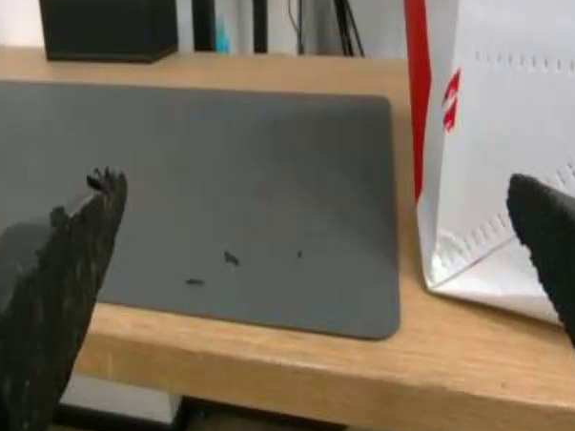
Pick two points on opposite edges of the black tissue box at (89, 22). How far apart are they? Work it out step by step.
Actual size ~ 22.8 cm
Opposite edges: (42, 22), (176, 22)
Apparent size = 176 - 42 = 134 px
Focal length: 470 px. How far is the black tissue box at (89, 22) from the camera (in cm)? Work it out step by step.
Distance from the camera = focal length * actual size / apparent size = 470 * 22.8 / 134 = 80.0 cm
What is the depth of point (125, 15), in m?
0.772
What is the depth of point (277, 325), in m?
0.247
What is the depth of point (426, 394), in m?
0.220
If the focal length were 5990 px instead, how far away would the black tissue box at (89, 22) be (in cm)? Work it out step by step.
Distance from the camera = focal length * actual size / apparent size = 5990 * 22.8 / 134 = 1019.2 cm
